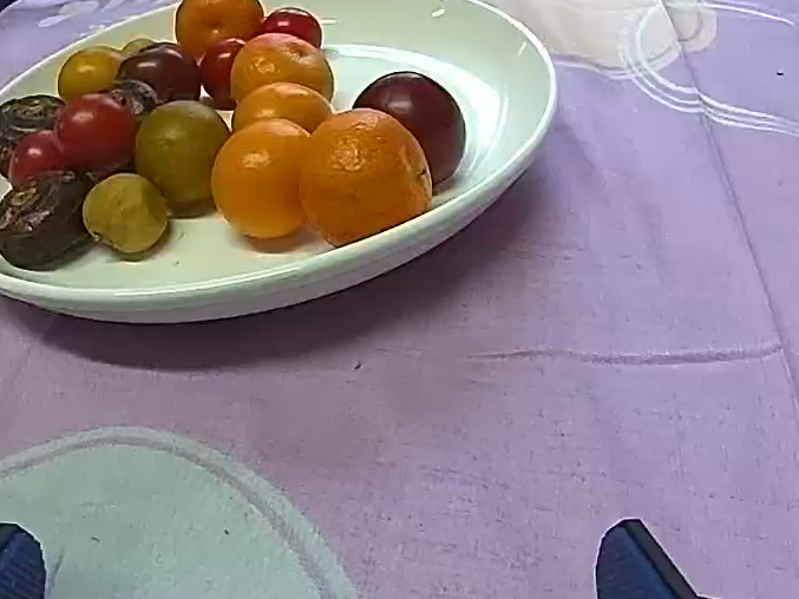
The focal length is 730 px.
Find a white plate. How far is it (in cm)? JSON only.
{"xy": [505, 77], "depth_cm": 28.2}
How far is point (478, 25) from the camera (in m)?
0.31
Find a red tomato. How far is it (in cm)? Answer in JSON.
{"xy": [92, 130], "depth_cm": 25.6}
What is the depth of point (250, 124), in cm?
25.5
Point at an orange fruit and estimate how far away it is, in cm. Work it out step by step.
Position in the image: (367, 172)
Edge pixels: (300, 194), (421, 150)
Span in pixels = √((421 - 300)² + (194 - 150)²) = 129 px
Real span ≈ 3.8 cm
Depth = focal length × real span / span in pixels = 730 × 3.8 / 129 = 21.5 cm
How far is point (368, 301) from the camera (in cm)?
22.9
